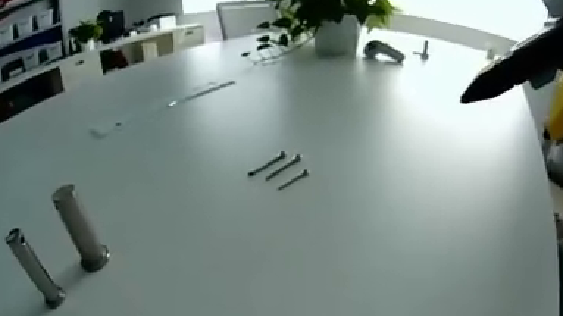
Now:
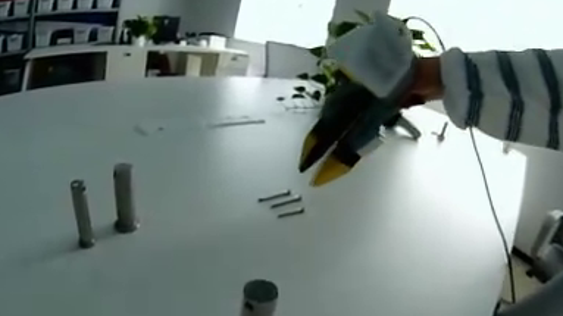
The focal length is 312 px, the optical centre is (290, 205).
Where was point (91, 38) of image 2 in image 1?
[42, 59]
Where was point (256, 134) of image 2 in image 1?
[227, 98]
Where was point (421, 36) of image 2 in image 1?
out of view
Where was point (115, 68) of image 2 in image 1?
[71, 79]
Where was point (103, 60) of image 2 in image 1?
[58, 76]
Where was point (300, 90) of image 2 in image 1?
[264, 40]
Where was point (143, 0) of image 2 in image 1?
[82, 6]
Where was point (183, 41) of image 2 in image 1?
[132, 32]
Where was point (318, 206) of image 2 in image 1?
[319, 163]
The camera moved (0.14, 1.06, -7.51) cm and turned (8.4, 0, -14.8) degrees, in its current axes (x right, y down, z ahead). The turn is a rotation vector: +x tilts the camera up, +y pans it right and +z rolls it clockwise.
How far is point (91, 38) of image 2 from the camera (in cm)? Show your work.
Same point in image 1: (42, 59)
Lens distortion: too large to triangulate
Depth by eye ≈ 356.5 cm
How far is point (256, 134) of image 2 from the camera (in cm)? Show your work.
Same point in image 1: (227, 98)
Lens distortion: too large to triangulate
Depth by eye ≈ 60.1 cm
